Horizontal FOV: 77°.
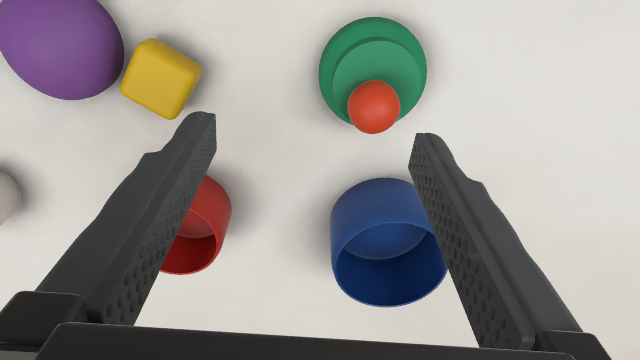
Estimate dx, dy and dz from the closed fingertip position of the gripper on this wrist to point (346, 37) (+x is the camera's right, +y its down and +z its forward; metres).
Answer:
(0.025, -0.106, 0.177)

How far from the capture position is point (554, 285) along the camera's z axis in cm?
52.9

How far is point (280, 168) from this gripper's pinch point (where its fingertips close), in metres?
0.272

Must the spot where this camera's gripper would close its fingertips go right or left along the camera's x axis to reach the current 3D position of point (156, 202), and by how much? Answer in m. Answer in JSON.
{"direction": "left", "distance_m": 0.041}

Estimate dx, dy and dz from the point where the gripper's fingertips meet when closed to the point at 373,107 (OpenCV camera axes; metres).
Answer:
(0.044, -0.041, 0.150)

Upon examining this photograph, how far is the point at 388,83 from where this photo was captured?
34.6cm

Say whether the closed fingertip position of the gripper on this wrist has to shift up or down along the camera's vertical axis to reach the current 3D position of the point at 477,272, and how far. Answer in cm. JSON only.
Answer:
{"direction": "down", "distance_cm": 3.9}

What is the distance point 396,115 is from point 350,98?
0.040 meters

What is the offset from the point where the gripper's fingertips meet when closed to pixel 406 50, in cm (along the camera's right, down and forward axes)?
(7.3, -9.1, 16.5)

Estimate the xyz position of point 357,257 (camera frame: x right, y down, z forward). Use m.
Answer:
(0.046, 0.095, 0.493)

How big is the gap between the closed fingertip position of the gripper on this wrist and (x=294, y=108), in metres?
0.242

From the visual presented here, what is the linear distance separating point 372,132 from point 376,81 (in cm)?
4.1

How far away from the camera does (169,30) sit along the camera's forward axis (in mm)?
363

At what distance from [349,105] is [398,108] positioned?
0.040 m

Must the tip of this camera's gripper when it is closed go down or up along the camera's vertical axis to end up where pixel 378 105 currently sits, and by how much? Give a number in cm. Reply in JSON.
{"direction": "up", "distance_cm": 4.2}

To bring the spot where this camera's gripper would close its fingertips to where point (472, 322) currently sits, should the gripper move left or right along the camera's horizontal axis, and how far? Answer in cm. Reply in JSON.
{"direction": "right", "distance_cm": 4.0}

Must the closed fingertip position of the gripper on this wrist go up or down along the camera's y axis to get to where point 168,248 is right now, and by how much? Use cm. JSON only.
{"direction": "down", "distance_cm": 3.5}

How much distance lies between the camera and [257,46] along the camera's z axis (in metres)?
0.371

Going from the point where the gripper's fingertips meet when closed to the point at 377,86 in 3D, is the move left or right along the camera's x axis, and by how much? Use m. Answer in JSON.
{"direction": "right", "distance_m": 0.048}

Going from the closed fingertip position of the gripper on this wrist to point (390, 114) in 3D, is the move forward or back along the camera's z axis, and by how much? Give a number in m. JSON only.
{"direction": "forward", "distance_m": 0.153}
